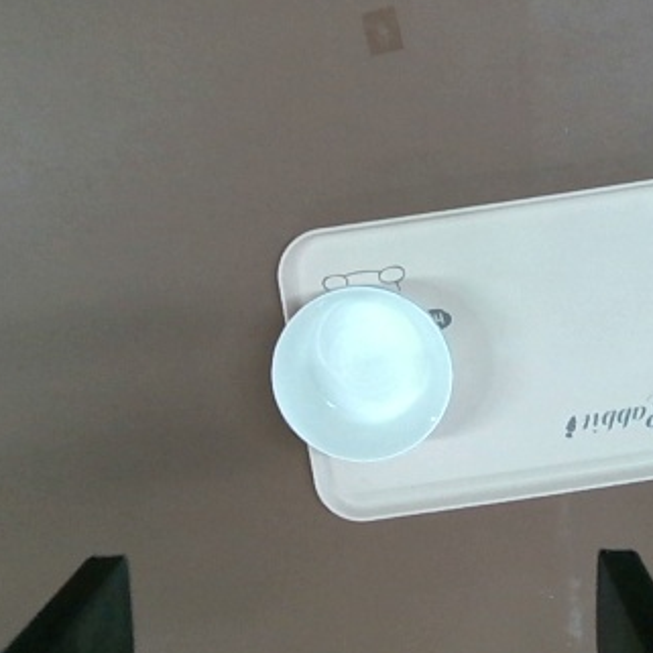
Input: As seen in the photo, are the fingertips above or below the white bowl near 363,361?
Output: below
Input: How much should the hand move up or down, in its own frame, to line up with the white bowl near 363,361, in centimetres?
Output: 3.8 cm down
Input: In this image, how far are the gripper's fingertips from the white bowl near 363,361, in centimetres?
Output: ~39.7 cm
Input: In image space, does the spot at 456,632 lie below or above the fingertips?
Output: below
